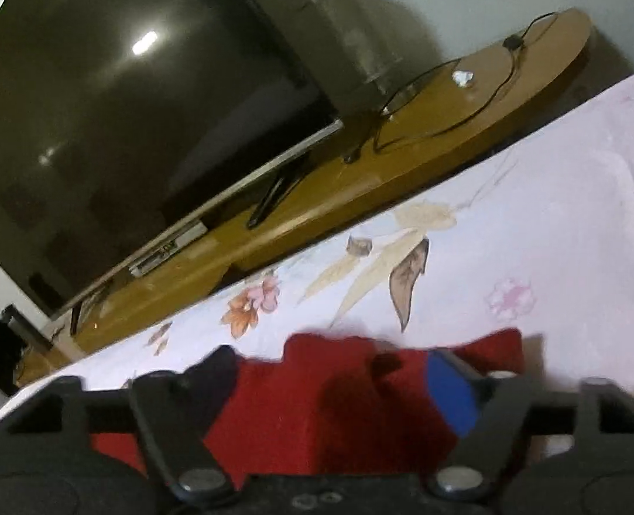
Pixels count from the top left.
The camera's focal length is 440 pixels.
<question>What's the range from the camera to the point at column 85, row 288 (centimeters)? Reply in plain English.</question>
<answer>The point at column 85, row 288 sits about 118.6 centimeters away.</answer>
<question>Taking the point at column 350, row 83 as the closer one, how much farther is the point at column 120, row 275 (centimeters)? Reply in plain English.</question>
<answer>Something like 28.4 centimeters.</answer>
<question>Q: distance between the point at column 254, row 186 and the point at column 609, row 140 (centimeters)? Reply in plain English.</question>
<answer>Looks like 78.8 centimeters.</answer>
